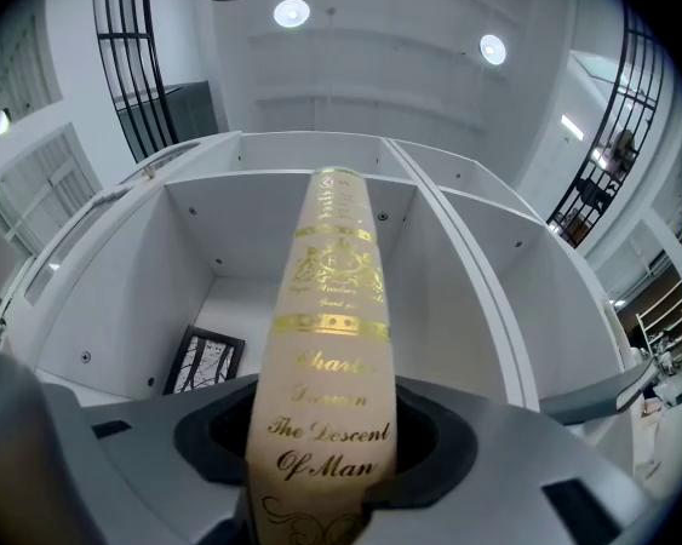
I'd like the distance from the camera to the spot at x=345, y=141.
about 441 mm

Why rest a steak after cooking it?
So it keeps its juices

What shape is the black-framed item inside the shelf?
Rectangular

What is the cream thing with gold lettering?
It is a book, seen from its spine.

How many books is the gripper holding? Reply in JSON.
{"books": 1}

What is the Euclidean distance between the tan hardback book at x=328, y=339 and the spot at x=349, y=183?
about 106 mm

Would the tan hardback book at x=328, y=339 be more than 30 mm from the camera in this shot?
yep

